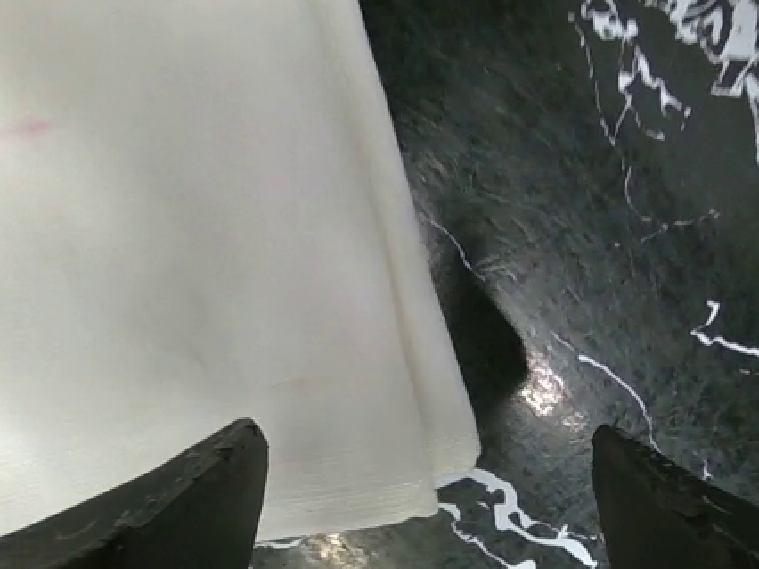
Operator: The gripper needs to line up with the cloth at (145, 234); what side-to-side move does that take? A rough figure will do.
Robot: Left 63 mm.
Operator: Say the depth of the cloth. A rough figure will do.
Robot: 151 mm.
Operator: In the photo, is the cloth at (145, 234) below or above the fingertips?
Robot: Above.
